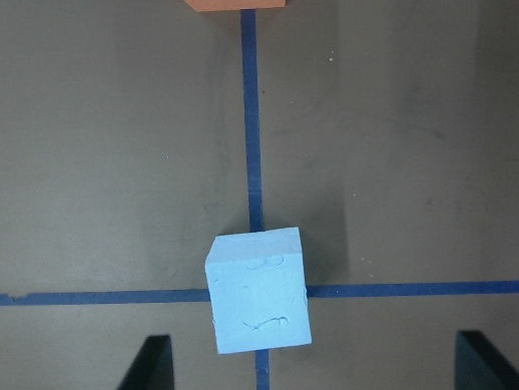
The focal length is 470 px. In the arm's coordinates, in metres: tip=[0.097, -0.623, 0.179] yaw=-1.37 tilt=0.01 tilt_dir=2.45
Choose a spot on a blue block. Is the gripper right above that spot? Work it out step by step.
Blue block: pixel (255, 268)
Where the gripper would land: (298, 240)
Error right in the image ≈ -0.026 m
Error up in the image ≈ -0.012 m
Image right, in the arm's axes = (cos(yaw), sin(yaw)) = (cos(-1.37), sin(-1.37)) = (0.199, -0.980)
Image up, in the arm's axes = (-sin(yaw), cos(yaw)) = (0.980, 0.199)
Move = error right * image right + error up * image up = -0.026 * (0.199, -0.980) + (-0.012) * (0.980, 0.199) = (-0.017, 0.023) m
Target = tip + move = (0.097, -0.623) + (-0.017, 0.023) = (0.080, -0.600) m
Length of the move = sqrt((-0.017)^2 + 0.023^2) = 0.029 m
Lined up (within 0.02 m)? 0.029 >= 0.02, so no
